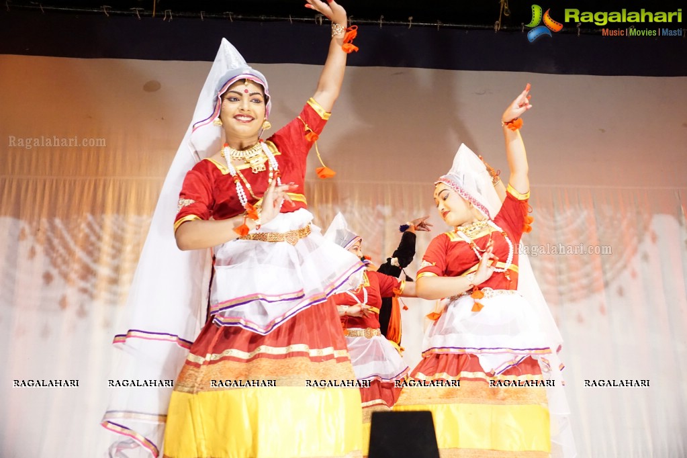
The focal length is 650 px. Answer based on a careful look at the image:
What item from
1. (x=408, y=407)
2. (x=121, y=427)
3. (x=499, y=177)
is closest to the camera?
(x=121, y=427)

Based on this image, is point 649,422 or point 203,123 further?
point 649,422

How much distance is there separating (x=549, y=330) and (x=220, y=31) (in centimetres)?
274

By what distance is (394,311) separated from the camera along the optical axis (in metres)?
3.90

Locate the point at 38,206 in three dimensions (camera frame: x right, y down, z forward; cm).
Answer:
(-189, -14, 406)

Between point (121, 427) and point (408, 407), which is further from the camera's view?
point (408, 407)

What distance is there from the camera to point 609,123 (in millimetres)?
4359

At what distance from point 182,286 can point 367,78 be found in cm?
234

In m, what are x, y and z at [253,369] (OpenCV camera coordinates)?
(-0.30, 0.46, 2.16)

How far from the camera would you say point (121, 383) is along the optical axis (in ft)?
7.80

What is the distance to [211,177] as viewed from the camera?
245cm

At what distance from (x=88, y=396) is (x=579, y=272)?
309 cm

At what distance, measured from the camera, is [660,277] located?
13.7 ft

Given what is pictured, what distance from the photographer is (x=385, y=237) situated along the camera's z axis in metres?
4.14

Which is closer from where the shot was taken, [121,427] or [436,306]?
[121,427]

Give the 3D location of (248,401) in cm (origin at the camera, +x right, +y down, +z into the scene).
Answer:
(-30, 55, 208)

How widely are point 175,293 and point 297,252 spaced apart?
494 millimetres

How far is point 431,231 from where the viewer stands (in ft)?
13.5

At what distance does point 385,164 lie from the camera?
4.21 metres

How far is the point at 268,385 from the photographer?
2.11m

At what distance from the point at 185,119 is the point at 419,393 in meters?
2.29

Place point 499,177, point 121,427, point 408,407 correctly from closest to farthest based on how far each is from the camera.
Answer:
point 121,427
point 408,407
point 499,177

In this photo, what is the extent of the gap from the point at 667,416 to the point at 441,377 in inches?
74.3
